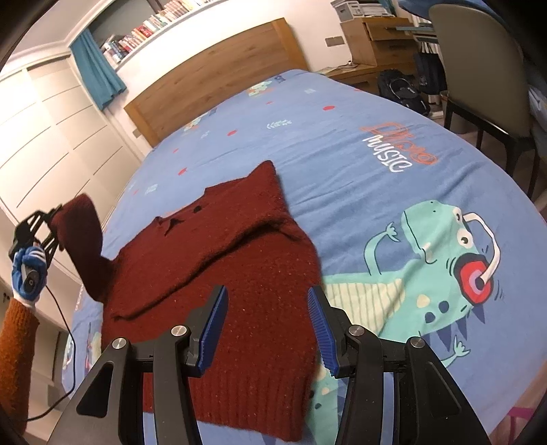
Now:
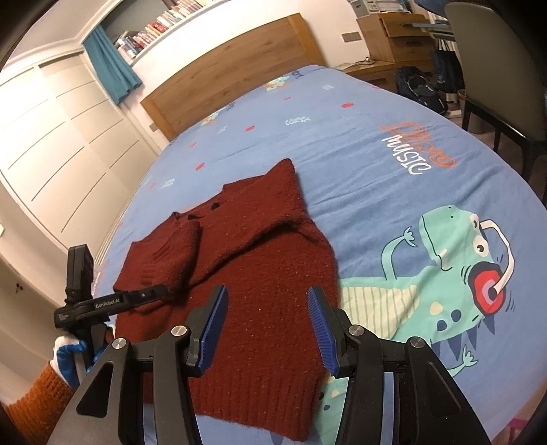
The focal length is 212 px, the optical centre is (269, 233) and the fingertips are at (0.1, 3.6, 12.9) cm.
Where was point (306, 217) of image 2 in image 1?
[288, 216]
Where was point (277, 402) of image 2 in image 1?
[267, 403]
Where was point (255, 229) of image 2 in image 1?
[237, 230]
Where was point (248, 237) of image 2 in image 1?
[230, 238]
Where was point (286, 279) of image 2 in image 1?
[269, 278]
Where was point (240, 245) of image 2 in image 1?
[223, 247]
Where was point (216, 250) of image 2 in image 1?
[199, 252]
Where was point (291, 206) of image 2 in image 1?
[273, 206]
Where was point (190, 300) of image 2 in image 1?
[175, 303]
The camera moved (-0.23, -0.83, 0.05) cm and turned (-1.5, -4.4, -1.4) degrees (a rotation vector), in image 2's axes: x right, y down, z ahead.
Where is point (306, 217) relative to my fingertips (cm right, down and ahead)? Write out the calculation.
Same point in image 1: (288, 216)
Lens distortion: small
With the camera's turn undone = (288, 216) rotated by (1.5, 4.4, 1.4) degrees = (305, 211)
Parallax in y = 211 - 217 = -6 px, too small to triangulate
Estimated depth ~ 30.2 cm
Right of the camera = (x - centre x) * depth / focal length = (306 - 269) * 30.2 / 212 = 5.3 cm
Down from the camera = (y - centre y) * depth / focal length = (217 - 233) * 30.2 / 212 = -2.3 cm
Offset = (right, down, depth) - fingertips = (5.3, -2.3, 30.2) - (0.1, 3.6, 12.9) = (5.2, -5.9, 17.3) cm
Between the fingers? no
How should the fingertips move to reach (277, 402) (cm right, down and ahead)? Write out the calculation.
Same point in image 1: (267, 403)
Lens distortion: too large to triangulate
Estimated depth ~ 17.8 cm
Right of the camera ~ 0.8 cm
Down from the camera ~ 18.6 cm
Offset = (right, down, depth) - fingertips = (0.8, 18.6, 17.8) - (0.1, 3.6, 12.9) = (0.7, 15.0, 4.9) cm
Between the fingers? no
